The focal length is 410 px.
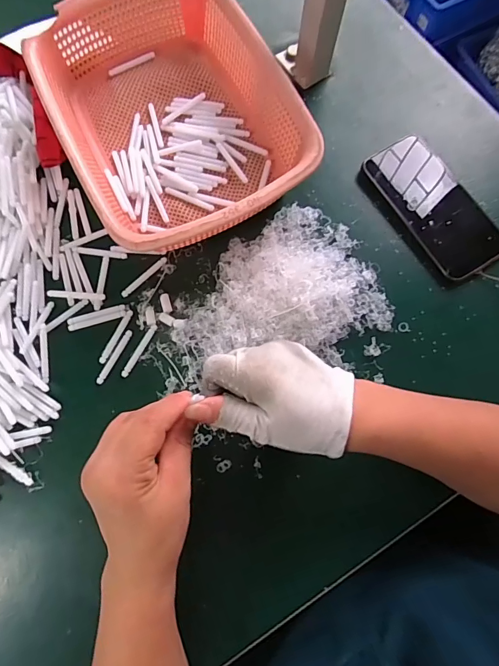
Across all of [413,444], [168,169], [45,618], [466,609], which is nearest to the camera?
[466,609]

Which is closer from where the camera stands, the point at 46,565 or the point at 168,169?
the point at 46,565

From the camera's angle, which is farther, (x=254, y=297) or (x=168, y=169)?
(x=168, y=169)

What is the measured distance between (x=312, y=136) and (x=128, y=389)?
295 mm

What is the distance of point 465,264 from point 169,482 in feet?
1.134

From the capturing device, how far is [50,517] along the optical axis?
0.364 metres

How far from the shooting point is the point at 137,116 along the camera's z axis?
45.3 cm

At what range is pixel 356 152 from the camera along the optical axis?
449 millimetres

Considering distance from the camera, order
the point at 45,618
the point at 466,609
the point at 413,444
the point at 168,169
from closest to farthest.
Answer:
the point at 466,609 < the point at 413,444 < the point at 45,618 < the point at 168,169

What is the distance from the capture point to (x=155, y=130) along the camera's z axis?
0.448 meters

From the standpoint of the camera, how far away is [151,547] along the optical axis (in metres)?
0.268

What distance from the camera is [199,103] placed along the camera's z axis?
45.2cm

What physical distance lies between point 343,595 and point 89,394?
280 millimetres

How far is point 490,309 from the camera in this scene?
0.412 metres

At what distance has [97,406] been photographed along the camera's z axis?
1.270 feet

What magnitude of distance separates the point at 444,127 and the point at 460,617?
454 millimetres

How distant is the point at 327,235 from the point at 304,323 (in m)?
0.102

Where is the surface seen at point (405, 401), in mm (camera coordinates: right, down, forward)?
(118, 51, 316)

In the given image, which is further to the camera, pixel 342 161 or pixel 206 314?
pixel 342 161

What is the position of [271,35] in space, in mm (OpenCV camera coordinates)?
(26, -363, 488)

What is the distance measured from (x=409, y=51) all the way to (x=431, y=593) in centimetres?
54.4

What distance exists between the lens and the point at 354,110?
0.465 m

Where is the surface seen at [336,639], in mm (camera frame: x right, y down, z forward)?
(59, 212, 290)
